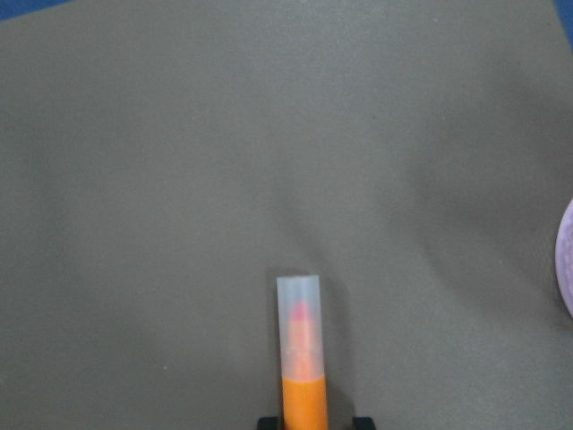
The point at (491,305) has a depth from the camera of 16.4 cm.
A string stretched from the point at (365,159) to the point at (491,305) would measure 7.6 cm.
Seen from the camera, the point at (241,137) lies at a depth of 16.4 cm.
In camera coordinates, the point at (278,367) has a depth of 15.8 cm.
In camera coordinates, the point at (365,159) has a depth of 16.6 cm.
